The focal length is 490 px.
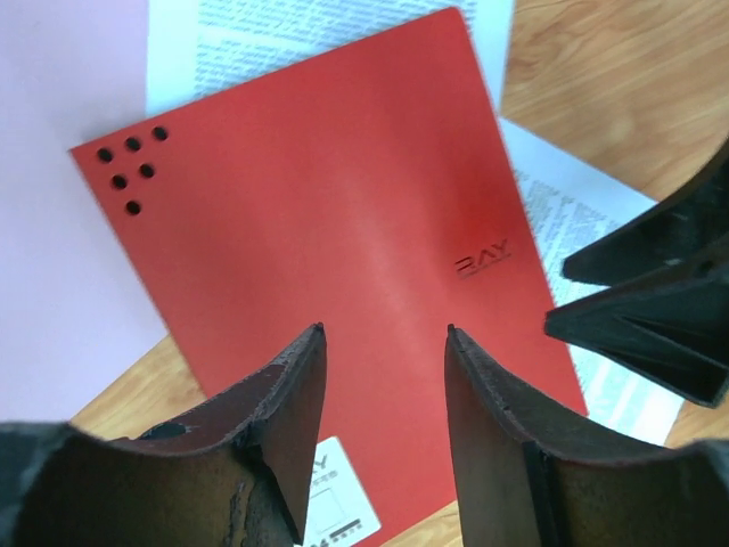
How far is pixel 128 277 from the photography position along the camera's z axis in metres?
0.30

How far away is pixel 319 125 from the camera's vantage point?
0.963ft

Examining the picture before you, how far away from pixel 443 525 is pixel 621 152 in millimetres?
303

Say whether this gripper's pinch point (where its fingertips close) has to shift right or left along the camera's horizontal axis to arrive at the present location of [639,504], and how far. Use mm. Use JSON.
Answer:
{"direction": "right", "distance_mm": 18}

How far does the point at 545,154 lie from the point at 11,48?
0.31 meters

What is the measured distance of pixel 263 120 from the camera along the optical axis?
0.28 meters

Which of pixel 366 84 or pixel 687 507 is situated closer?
pixel 687 507

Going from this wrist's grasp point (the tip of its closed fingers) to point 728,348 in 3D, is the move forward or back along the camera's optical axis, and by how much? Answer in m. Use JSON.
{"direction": "forward", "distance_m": 0.042}

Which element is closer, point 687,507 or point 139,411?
point 687,507

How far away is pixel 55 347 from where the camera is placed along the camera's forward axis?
29.5 cm

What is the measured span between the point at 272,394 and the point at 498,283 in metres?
0.26

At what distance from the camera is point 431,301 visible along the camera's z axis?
1.078 ft

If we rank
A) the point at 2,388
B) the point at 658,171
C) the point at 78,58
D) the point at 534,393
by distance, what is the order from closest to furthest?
the point at 534,393 → the point at 78,58 → the point at 2,388 → the point at 658,171

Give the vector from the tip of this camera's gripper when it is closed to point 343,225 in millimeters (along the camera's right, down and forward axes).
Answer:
(-19, -49, 161)

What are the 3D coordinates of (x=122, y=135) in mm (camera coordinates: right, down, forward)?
(-128, -73, 266)

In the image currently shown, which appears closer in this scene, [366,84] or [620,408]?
[366,84]

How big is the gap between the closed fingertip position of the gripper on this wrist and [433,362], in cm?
19.8

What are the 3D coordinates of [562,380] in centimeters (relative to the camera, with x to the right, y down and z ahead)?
(14.6, 7.9, 35.6)

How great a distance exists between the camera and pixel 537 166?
0.33 m

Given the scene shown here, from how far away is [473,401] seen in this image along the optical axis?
0.10 m

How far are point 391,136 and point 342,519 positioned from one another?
10.02 inches

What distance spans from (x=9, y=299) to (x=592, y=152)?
374mm

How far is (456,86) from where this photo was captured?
30.4 centimetres

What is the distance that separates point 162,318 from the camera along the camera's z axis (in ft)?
0.96

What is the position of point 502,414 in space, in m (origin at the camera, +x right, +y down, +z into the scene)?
(0.024, 0.024, 0.082)

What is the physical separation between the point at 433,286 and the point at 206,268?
143 mm

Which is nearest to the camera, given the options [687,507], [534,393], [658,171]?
[687,507]
